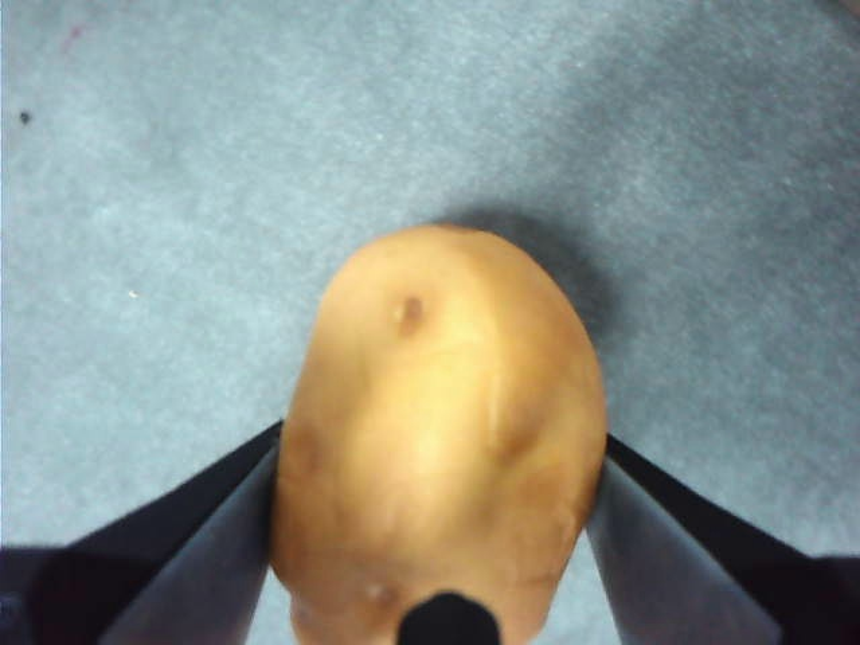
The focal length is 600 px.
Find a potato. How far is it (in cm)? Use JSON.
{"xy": [444, 440], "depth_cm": 8.6}
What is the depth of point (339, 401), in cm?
9.5
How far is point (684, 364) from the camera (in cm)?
14.3
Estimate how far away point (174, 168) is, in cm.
14.9
